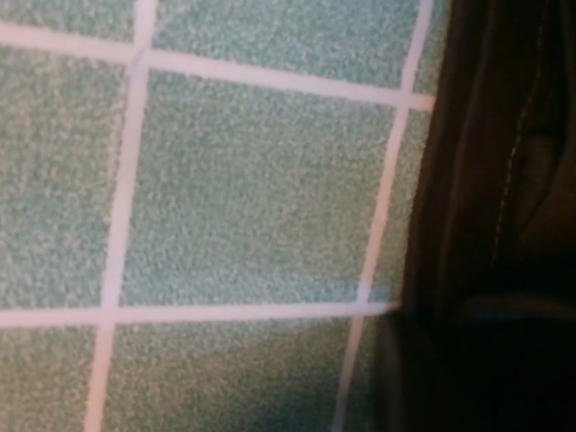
I want to know how far the point at x=93, y=355 is from the camera.
A: 5 cm B: 9 cm
=> B
Compute the norm of the vector from the point at x=67, y=33 to the point at x=93, y=355. Give it in centimeters. Roughly is fine.
=> 5 cm
Quick one: depth of the point at x=67, y=33?
A: 8 cm B: 12 cm
=> A
depth of the point at x=289, y=271
A: 11 cm B: 18 cm
=> A
How far is the point at x=122, y=162 from me, looking through this camera?
A: 18 cm B: 2 cm C: 9 cm D: 4 cm
=> C
Camera distance of the point at x=150, y=26?
A: 16 cm B: 4 cm C: 8 cm
=> C
Find the depth of the point at x=37, y=383.
A: 26 cm B: 9 cm C: 15 cm
=> B
